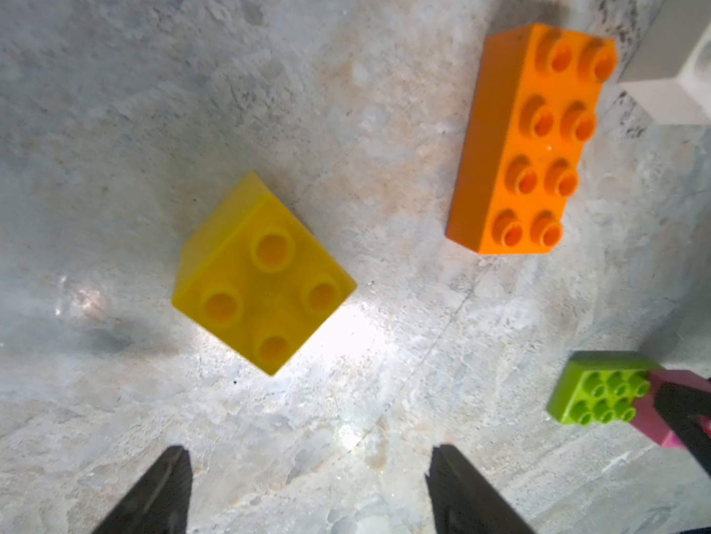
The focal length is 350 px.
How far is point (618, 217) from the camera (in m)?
0.15
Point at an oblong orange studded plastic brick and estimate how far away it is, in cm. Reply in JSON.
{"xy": [547, 67], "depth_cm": 9.7}
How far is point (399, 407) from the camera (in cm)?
15.8
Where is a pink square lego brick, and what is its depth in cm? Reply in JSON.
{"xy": [650, 423], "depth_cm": 18.7}
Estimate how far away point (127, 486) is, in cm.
13.3
